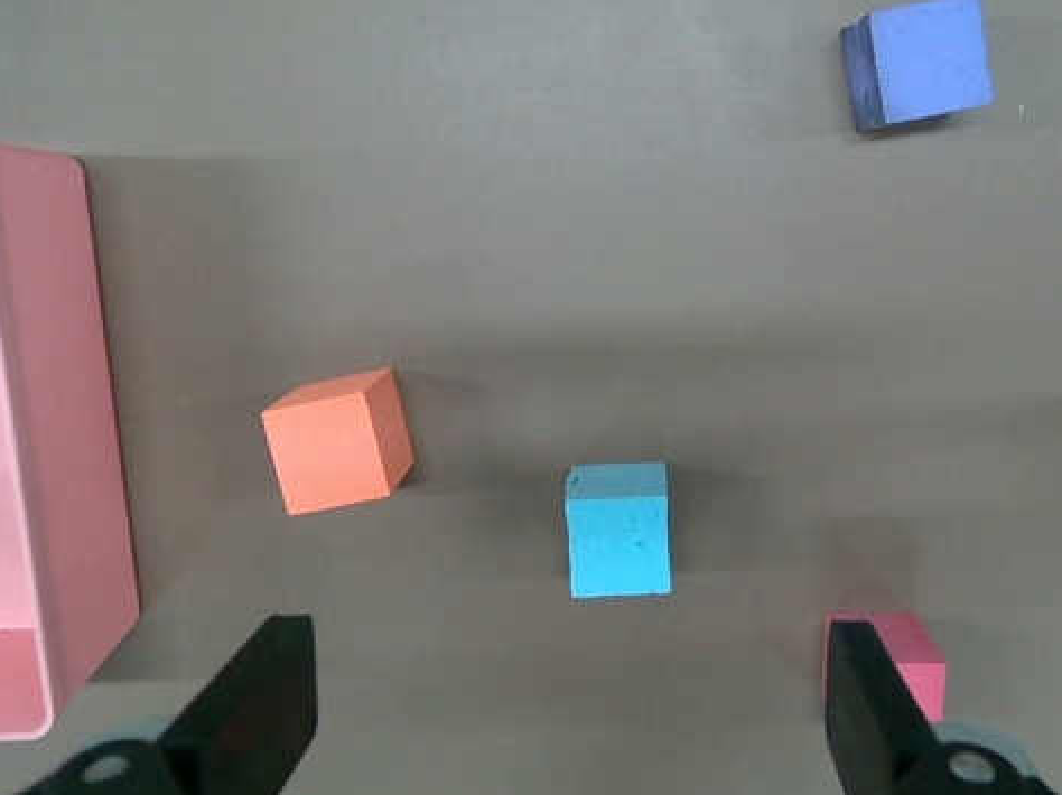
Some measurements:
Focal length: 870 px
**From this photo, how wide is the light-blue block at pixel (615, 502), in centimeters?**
5.5 cm

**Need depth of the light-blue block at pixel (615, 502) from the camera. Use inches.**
19.1 in

